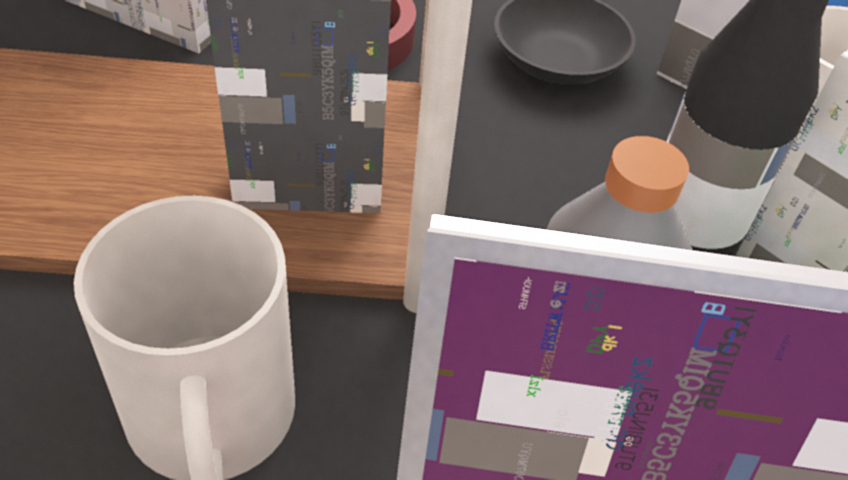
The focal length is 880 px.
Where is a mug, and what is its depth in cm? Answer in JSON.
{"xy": [185, 301], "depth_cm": 44.8}
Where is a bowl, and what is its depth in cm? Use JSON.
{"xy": [564, 38], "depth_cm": 67.7}
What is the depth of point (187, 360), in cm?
34.7
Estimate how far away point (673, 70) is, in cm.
65.0
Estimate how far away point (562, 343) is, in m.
0.271
